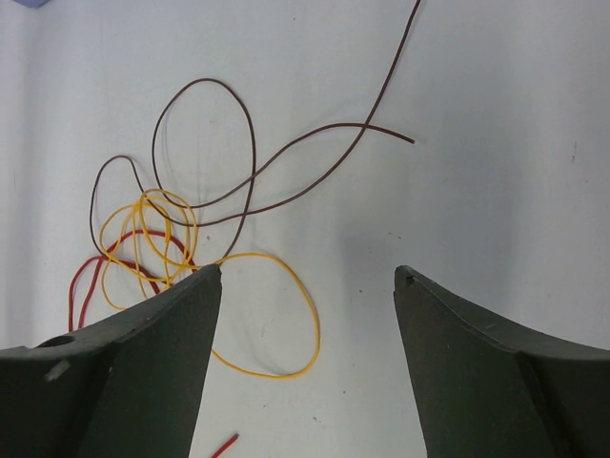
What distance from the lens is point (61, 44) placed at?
393 mm

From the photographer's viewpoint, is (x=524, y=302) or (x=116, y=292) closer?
(x=524, y=302)

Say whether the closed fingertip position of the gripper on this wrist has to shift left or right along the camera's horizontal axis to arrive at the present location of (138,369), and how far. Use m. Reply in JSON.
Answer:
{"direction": "left", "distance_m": 0.035}

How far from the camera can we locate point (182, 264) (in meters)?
0.29

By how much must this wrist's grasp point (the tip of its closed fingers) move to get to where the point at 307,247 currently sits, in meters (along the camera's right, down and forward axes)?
(0.000, -0.007, 0.085)

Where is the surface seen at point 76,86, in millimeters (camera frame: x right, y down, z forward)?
(-238, -148, 377)

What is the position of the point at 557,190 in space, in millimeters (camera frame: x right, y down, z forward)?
(112, -18, 166)

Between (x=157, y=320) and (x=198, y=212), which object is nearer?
(x=157, y=320)

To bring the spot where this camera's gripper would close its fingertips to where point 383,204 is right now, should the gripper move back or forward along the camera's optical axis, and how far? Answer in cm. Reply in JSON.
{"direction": "forward", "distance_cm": 5.9}

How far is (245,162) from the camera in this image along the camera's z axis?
26.1 cm

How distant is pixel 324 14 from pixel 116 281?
0.28 metres

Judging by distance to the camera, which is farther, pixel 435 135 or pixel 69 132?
pixel 69 132

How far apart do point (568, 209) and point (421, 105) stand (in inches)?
3.41

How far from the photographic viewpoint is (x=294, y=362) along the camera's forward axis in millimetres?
240

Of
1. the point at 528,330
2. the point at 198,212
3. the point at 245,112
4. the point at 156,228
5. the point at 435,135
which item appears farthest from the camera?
the point at 156,228

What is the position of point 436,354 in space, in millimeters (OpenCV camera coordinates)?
(34, 33, 100)

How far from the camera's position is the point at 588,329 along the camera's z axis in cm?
16.0

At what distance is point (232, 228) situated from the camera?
0.877ft

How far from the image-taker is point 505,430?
0.221ft

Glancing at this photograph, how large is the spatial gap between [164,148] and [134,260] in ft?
0.33

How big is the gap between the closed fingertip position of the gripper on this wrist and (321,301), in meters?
0.08

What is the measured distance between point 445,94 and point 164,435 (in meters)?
0.19

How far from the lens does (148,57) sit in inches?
12.49

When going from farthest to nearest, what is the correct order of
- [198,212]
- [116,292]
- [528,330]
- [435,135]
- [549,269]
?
[116,292]
[198,212]
[435,135]
[549,269]
[528,330]

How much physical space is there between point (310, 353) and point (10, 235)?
1.440 feet

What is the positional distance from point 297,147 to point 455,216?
10.6cm

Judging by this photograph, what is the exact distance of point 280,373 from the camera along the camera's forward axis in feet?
0.80
